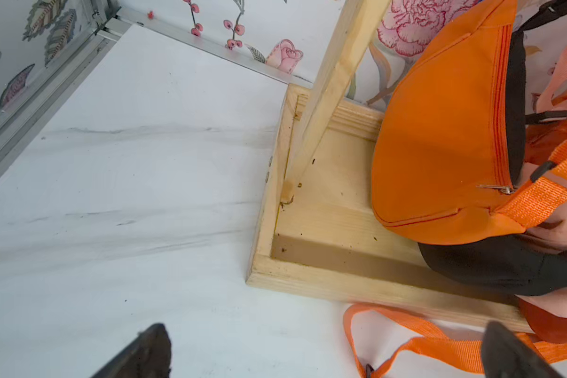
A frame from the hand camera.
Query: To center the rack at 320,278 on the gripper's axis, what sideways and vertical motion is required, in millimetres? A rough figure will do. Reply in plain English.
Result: The sideways and vertical offset from the gripper's axis to the rack at 320,278 is 7 mm to the left and 143 mm down.
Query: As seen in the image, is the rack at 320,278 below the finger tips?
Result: No.
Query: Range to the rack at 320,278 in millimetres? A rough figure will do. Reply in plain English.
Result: Looking through the camera, the rack at 320,278 is about 306 mm away.
